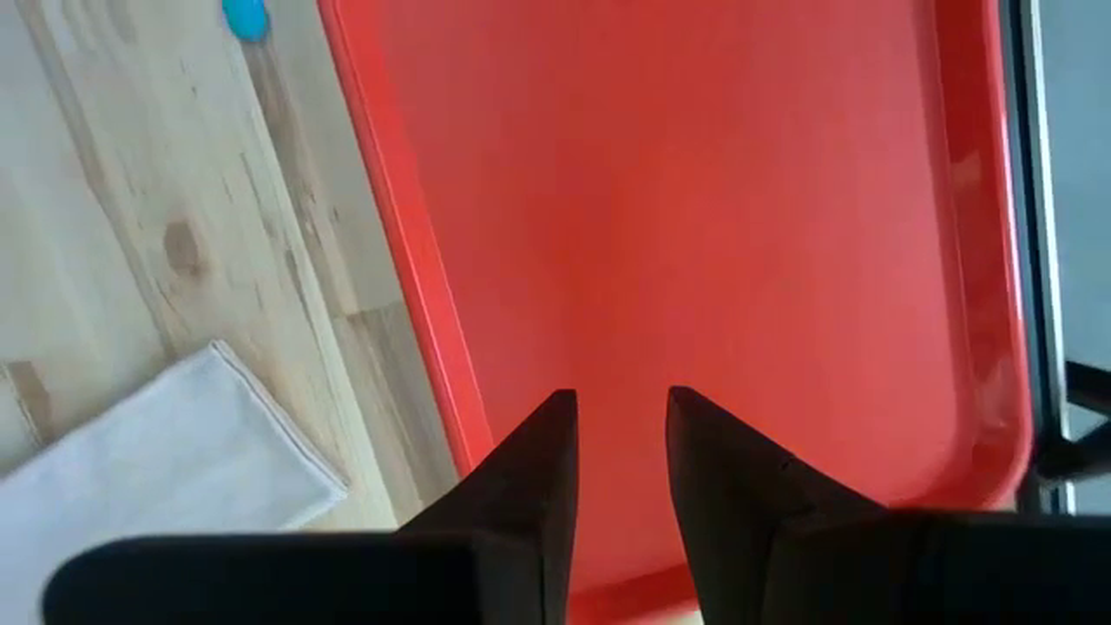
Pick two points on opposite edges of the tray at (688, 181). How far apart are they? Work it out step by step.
Real size ~ 35.9 cm
Opposite edges: (413, 315), (1013, 265)
Size in the image = sqrt((1013 - 413)**2 + (315 - 265)**2) = 602 px
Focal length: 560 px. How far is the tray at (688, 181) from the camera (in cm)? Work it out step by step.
Depth = focal length * real size / size in the image = 560 * 35.9 / 602 = 33.4 cm
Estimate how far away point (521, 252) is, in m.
0.33
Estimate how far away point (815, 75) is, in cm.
32.4
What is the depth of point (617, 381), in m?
0.34
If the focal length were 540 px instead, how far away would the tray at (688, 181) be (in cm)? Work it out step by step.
Depth = focal length * real size / size in the image = 540 * 35.9 / 602 = 32.2 cm
